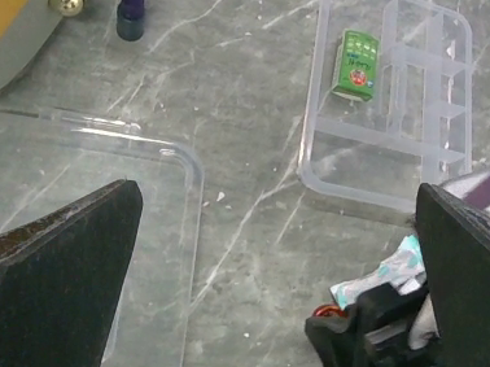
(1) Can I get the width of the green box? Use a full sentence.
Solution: In reality, the green box is 4 cm wide.
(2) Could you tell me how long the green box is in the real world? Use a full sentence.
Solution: In the real world, the longest dimension of the green box is about 6 cm.
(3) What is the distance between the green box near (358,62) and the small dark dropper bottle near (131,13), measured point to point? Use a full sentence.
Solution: Measured in 3D, the distance from the green box to the small dark dropper bottle is 19 cm.
